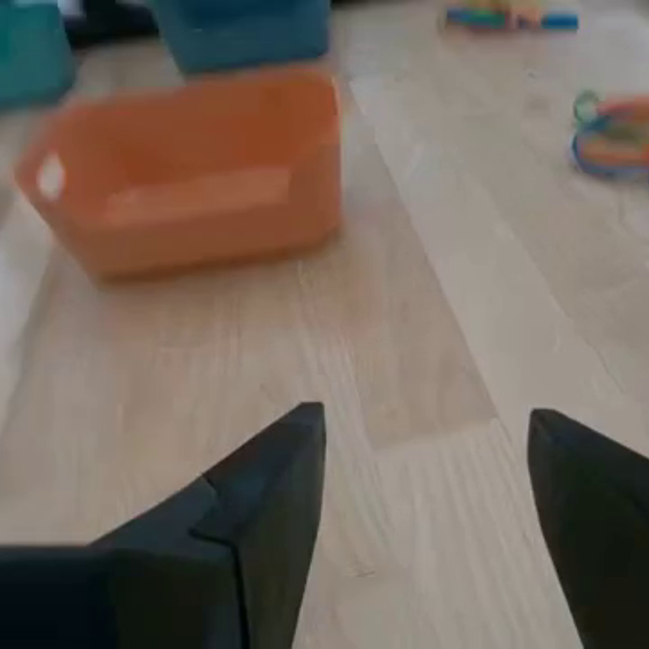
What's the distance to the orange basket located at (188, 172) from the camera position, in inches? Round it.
14

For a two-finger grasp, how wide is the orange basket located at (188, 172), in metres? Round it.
0.14

